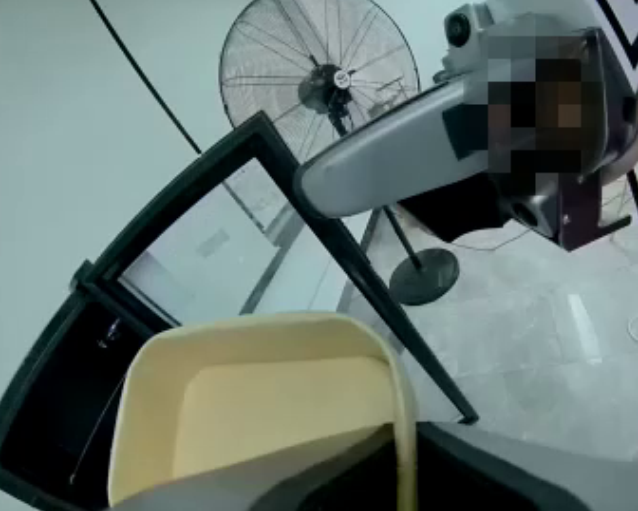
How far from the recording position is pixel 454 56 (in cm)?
13.2

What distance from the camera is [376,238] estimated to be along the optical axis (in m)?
2.110

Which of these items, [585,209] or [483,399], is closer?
[585,209]

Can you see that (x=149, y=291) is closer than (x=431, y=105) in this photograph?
No

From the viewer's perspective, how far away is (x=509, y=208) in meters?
0.138

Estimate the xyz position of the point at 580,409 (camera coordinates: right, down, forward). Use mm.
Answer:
(819, 501, 592)

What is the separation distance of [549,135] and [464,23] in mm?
85

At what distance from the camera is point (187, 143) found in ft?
4.766

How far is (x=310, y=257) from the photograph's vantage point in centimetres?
51.7

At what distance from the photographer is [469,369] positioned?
3.212 feet

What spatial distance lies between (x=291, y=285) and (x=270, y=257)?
0.070 meters

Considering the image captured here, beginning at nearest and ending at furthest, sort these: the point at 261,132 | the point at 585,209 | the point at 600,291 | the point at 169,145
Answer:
the point at 585,209 < the point at 261,132 < the point at 600,291 < the point at 169,145

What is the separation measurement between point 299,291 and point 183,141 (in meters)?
1.281

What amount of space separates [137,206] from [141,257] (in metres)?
0.902

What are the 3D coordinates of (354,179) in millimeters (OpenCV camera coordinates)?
(12, -28, 103)

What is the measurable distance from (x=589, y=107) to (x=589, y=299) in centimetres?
123.6

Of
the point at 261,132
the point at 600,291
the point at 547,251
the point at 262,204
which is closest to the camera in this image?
the point at 261,132

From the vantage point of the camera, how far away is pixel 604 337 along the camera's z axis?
674mm

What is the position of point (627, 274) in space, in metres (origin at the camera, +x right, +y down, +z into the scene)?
(1.243, 0.047, 0.741)

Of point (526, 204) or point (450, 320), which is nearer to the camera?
point (526, 204)

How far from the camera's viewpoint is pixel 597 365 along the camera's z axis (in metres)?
0.636

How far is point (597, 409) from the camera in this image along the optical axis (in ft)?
1.807

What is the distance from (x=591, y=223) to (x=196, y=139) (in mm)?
1702
